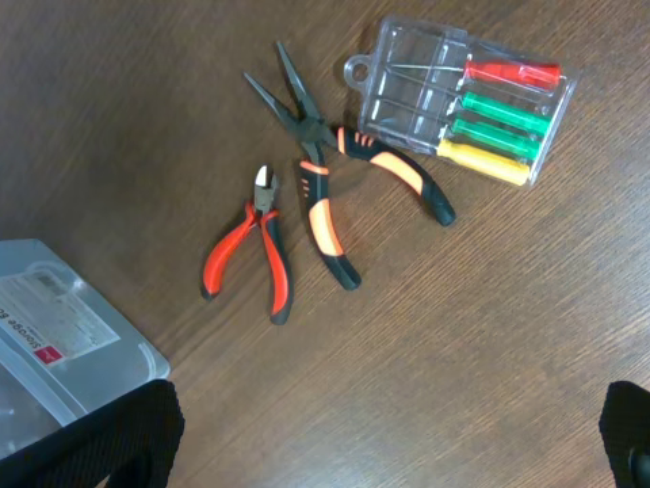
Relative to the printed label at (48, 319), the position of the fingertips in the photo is lower.
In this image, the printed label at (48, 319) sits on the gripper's left.
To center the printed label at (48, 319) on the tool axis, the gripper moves 9.5in left and 4.1in down.
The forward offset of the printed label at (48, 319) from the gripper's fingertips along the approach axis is 7.2in.
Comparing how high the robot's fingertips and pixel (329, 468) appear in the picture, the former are higher.
